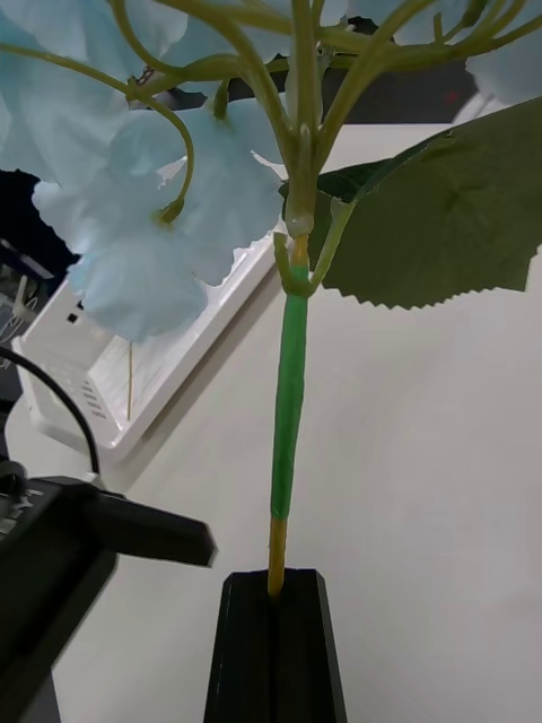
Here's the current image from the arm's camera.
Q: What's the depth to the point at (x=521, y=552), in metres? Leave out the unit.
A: 0.265
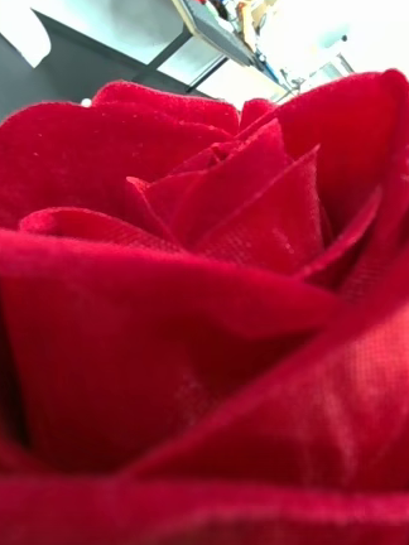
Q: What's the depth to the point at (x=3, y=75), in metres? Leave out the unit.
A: 1.950
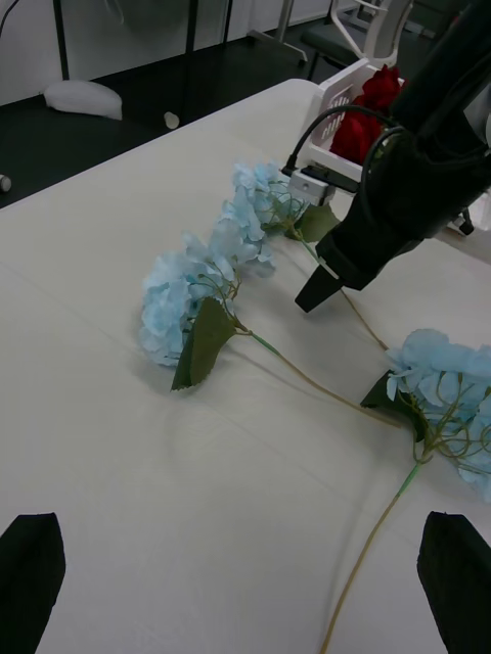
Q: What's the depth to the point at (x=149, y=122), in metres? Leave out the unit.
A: 2.186
